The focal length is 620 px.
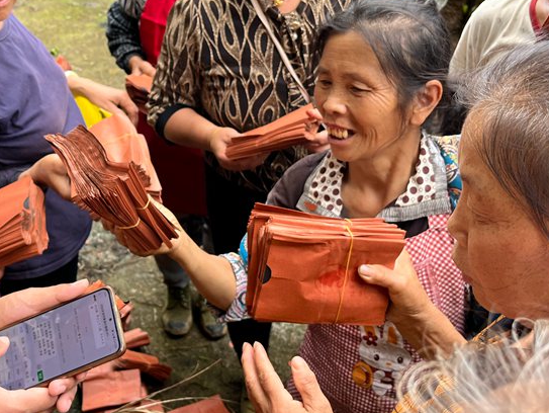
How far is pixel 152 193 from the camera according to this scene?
1.85 m

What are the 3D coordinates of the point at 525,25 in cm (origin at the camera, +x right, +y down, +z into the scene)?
(82, -60, 212)

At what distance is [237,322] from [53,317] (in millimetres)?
997

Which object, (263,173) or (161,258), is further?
(161,258)

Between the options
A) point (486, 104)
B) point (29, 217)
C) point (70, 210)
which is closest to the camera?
point (486, 104)

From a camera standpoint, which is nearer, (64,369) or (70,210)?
(64,369)

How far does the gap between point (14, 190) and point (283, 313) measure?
2.93ft

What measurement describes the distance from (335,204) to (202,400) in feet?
3.78

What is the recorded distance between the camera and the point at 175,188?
2892mm

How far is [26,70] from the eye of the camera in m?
1.97

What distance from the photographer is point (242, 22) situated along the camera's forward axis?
219 cm

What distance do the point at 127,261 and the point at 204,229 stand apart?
57 centimetres

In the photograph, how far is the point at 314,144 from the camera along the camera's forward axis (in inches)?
80.4

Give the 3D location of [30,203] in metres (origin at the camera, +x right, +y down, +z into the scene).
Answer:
(-0.70, -0.01, 1.74)

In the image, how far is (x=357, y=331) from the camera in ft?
5.70

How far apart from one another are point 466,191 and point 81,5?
19.1ft

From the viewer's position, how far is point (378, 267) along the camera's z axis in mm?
1447

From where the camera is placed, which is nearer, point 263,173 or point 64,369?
point 64,369

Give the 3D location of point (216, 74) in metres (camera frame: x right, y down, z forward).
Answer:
(-0.21, -0.48, 2.22)

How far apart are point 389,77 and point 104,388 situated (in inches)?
65.9

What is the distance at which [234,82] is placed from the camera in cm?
222

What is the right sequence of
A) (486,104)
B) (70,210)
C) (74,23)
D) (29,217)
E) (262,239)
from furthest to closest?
(74,23)
(70,210)
(29,217)
(262,239)
(486,104)

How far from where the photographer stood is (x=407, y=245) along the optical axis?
1.70 m
